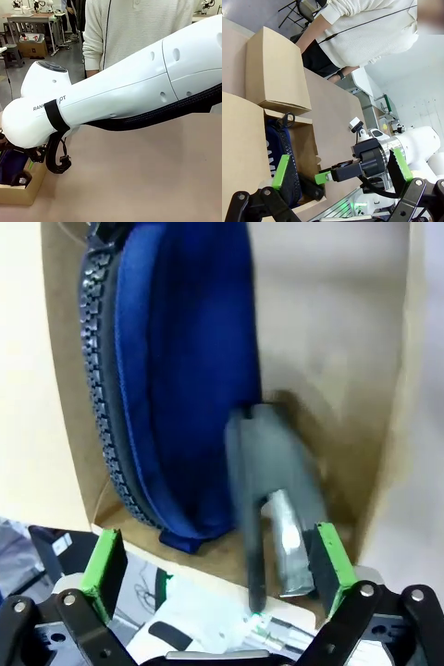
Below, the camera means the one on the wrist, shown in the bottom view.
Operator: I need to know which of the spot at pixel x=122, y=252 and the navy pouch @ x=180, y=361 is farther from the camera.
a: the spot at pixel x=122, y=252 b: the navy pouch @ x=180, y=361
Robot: b
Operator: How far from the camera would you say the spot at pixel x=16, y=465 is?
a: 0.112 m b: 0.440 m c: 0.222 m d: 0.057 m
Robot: c
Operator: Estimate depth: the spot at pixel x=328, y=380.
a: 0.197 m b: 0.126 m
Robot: a
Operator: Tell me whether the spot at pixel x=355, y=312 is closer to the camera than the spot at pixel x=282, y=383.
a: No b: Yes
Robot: b
